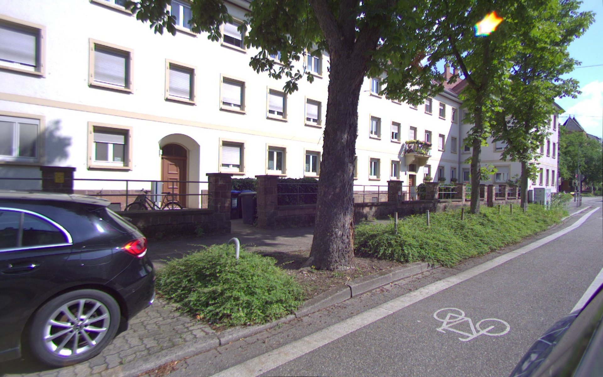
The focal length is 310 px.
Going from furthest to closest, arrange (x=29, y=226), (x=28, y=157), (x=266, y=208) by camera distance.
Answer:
1. (x=28, y=157)
2. (x=266, y=208)
3. (x=29, y=226)

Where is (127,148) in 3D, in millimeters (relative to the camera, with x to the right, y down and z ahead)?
(-6827, -1404, 12555)

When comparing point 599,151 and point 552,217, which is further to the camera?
point 599,151

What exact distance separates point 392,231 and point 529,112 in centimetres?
1181

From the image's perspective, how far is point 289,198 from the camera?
10948 mm

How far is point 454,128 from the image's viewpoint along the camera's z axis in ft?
104

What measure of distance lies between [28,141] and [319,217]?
1109 centimetres

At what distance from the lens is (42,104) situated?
1075 cm

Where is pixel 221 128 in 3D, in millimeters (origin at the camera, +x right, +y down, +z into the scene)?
(-3657, -2604, 15100)

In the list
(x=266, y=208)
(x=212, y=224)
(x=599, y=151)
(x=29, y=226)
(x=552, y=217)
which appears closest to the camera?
(x=29, y=226)

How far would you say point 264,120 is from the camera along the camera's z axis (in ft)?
54.8

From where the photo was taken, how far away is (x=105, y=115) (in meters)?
12.0

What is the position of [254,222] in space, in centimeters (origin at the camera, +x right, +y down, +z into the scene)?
(-144, 119, 1037)

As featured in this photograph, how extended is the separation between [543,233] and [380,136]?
46.1ft

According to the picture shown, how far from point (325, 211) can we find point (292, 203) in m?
5.49

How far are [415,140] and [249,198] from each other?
2061 centimetres

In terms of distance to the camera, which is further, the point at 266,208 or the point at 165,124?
the point at 165,124

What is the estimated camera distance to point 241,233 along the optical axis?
8.54m

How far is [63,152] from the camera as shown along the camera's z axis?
11.2 metres

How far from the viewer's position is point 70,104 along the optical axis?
11255mm

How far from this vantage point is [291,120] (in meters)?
17.9

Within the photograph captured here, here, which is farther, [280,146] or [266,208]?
[280,146]

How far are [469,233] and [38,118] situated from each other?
45.5ft
